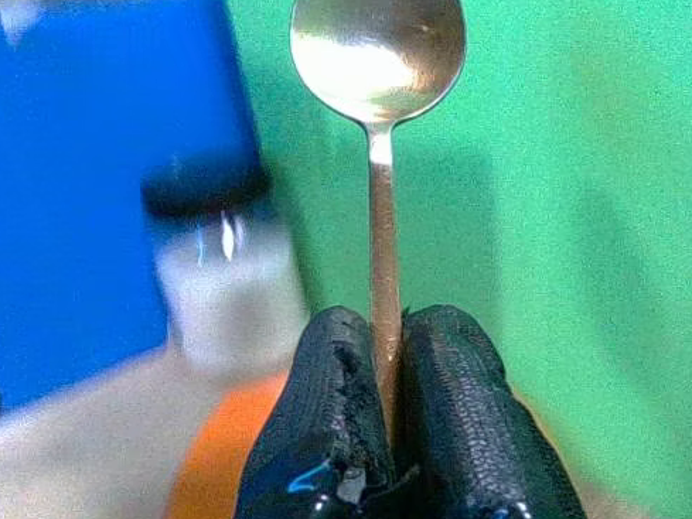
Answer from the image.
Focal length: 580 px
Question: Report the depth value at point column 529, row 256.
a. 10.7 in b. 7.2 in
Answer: a.

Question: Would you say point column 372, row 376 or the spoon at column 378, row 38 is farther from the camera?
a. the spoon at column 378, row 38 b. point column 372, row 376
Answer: a.

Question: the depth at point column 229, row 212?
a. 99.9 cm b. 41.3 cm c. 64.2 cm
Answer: b.

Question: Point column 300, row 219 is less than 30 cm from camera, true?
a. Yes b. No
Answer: b.

